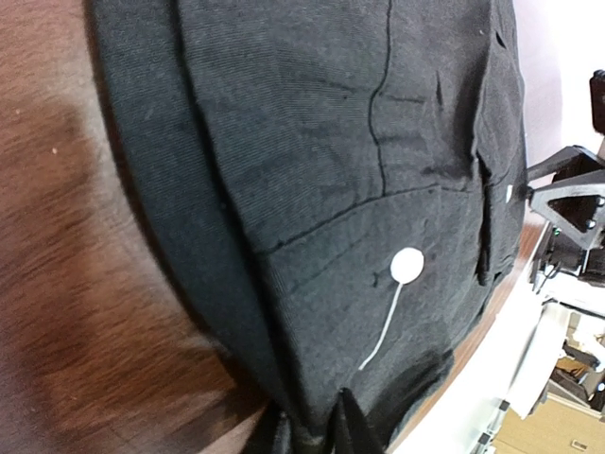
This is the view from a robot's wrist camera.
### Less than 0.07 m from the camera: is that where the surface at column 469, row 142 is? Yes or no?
no

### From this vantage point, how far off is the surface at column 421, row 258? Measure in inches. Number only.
4.1

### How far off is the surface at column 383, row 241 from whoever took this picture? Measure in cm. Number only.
9.0

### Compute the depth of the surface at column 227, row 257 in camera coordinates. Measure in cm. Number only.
6.7

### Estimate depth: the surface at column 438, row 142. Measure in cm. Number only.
10.3

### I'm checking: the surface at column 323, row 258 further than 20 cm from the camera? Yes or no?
no

